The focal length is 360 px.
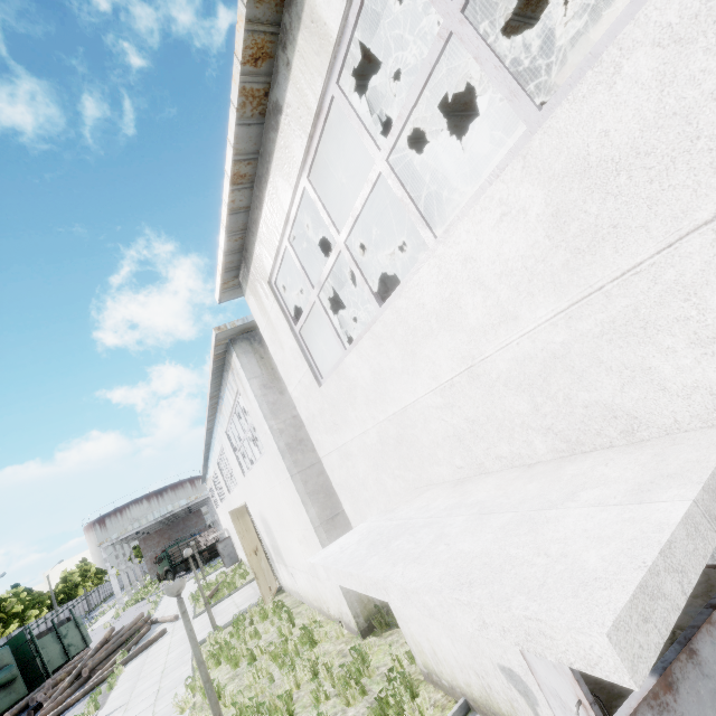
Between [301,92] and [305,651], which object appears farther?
[305,651]

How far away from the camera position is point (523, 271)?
2.42 meters

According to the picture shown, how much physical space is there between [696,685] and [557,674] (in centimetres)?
166

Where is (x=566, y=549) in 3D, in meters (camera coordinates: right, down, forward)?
(0.84, 0.78, 1.45)

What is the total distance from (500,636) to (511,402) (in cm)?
176

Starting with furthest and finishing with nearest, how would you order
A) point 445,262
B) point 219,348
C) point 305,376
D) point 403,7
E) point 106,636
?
1. point 106,636
2. point 219,348
3. point 305,376
4. point 403,7
5. point 445,262

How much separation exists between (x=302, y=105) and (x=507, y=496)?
167 inches

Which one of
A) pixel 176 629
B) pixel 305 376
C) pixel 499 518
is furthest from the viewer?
pixel 176 629

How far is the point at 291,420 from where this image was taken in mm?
9516

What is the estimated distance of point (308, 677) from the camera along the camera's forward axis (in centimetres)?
748

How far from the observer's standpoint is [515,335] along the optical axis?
2.62 metres

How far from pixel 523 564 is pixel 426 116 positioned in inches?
281

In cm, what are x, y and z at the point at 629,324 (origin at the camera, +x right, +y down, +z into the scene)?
(152, -19, 201)

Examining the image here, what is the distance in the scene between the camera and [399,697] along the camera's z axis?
5.41 meters

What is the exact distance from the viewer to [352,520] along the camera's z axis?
636 centimetres

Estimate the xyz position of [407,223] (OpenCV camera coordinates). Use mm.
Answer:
(1370, -3710, 9852)

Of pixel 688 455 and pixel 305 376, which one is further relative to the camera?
pixel 305 376

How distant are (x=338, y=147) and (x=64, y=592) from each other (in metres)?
107

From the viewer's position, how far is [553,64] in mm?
7195

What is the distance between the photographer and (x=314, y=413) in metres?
6.29

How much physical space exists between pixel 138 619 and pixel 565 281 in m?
30.3

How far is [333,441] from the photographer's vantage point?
19.6 ft

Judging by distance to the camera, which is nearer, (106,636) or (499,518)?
(499,518)
